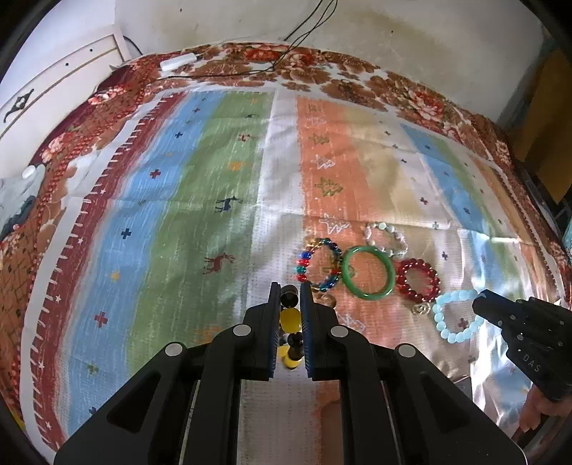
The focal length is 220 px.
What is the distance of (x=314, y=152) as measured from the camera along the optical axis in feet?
1.20

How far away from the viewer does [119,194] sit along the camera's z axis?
0.26m

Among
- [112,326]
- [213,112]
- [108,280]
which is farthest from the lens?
[213,112]

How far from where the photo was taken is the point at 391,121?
1.728 ft

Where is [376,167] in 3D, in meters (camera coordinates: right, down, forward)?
(0.162, -0.128, 0.375)

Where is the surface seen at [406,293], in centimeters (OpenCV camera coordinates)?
(14.9, 7.3, 24.6)

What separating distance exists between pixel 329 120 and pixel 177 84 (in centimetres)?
46.7

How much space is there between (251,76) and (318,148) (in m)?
0.41

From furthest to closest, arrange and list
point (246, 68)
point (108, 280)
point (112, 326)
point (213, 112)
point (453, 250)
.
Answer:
1. point (246, 68)
2. point (213, 112)
3. point (453, 250)
4. point (108, 280)
5. point (112, 326)

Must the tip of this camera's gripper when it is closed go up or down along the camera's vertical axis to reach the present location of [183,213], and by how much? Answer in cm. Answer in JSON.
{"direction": "up", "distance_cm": 6.3}

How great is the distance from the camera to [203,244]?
23.8 centimetres

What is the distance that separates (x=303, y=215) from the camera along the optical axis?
0.29 m

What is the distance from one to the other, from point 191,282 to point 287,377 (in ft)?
0.45

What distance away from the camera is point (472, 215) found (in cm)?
36.1

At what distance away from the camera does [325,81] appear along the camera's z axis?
592 millimetres

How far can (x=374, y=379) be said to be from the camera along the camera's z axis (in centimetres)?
5.0

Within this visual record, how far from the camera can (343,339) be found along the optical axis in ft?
0.23

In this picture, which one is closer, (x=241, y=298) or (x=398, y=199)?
(x=241, y=298)

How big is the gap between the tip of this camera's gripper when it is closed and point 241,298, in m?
0.10

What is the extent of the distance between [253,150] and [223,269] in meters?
0.21

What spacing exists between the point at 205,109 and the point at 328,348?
510 mm

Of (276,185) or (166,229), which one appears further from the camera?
(276,185)

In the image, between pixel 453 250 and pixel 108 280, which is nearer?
pixel 108 280

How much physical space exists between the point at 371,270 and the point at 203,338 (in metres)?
0.21

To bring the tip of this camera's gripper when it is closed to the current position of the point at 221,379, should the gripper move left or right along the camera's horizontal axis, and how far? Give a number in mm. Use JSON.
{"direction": "left", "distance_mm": 19}

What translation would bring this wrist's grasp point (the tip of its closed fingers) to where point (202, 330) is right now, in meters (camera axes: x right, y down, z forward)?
(-0.083, 0.055, 0.055)

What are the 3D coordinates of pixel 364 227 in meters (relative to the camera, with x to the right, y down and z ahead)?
(0.103, -0.012, 0.291)
